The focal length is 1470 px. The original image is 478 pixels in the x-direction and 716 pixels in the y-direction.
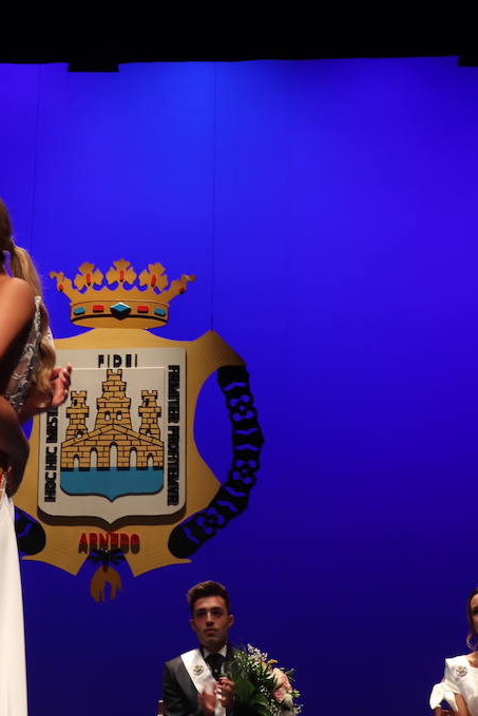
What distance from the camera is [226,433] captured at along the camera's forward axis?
694 centimetres

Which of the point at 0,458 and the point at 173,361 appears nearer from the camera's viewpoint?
the point at 0,458

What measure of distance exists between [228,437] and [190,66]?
6.05 feet

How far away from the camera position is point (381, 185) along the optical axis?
23.4 ft

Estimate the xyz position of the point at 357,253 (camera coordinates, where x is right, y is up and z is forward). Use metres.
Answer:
(0.56, 0.50, 7.05)

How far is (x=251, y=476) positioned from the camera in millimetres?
6862

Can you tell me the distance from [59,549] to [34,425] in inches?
24.4

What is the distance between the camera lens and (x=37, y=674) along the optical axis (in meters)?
6.74

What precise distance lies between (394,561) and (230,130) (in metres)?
2.22

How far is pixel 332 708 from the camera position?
6608 millimetres

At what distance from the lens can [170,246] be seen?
23.3 ft

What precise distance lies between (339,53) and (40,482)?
2692mm

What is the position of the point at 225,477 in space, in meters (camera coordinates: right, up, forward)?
(-0.06, -0.56, 6.88)

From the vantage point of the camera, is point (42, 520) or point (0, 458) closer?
point (0, 458)

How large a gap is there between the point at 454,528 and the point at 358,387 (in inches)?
30.8

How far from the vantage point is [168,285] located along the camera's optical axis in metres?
7.07

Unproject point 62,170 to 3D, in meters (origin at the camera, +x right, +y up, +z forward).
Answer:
(-0.86, 0.92, 7.16)

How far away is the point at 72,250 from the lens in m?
7.13

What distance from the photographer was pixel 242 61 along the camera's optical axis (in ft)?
23.8

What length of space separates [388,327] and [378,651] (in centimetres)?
150
